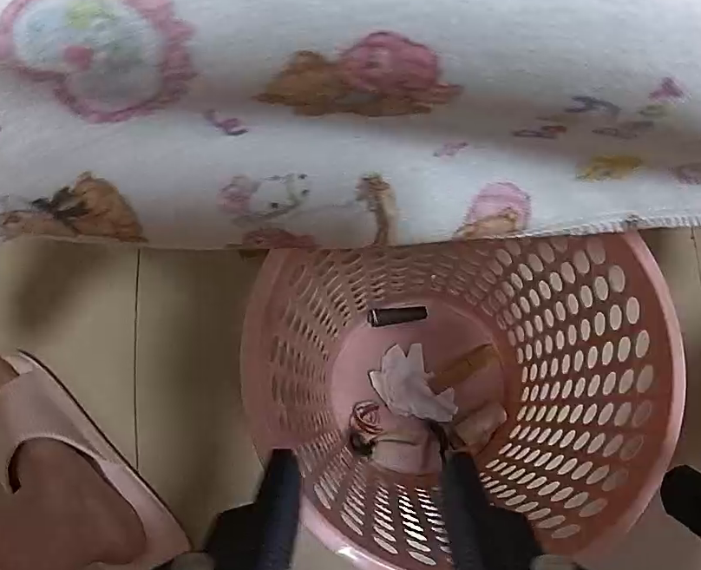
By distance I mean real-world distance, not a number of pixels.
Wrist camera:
1. What's the length of the vector from the spot at pixel (533,202) to the spot at pixel (235,383)?
About 38.2 cm.
2. distance from camera to the spot at pixel (569,163)?
About 12.2 cm.
3. At what distance from the camera does the spot at pixel (533,202) appear?
About 13.5 cm.
4. At what distance from the camera does the spot at pixel (235,383) appear?
About 46.8 cm.
5. distance from camera to the spot at pixel (413,325)?
About 47.6 cm.
